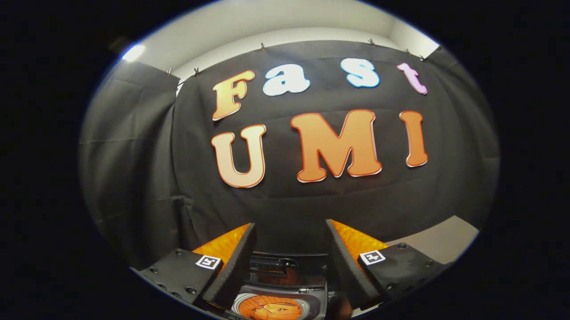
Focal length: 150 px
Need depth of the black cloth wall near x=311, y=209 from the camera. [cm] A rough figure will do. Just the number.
58

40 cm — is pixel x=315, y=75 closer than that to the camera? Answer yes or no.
no

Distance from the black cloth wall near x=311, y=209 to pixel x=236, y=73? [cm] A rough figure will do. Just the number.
93

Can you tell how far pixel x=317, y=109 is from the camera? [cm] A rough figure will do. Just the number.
56

